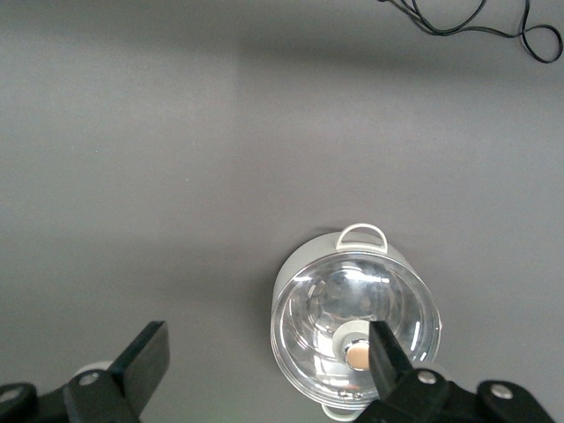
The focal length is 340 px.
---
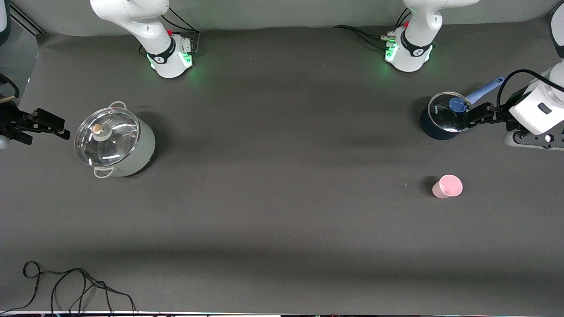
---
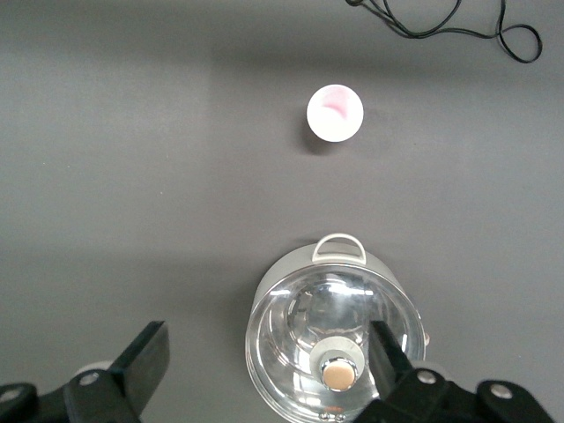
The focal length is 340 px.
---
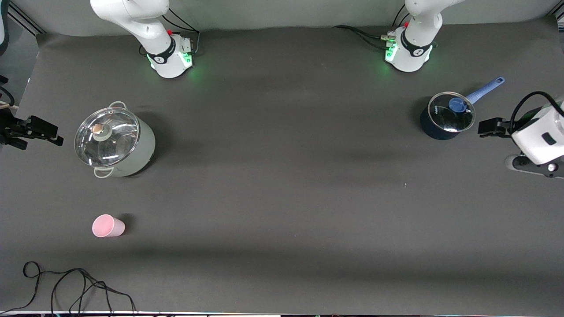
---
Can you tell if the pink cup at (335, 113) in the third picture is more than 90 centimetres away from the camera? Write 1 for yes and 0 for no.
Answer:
0
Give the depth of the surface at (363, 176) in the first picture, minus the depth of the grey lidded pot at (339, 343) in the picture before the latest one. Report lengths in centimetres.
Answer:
16.8
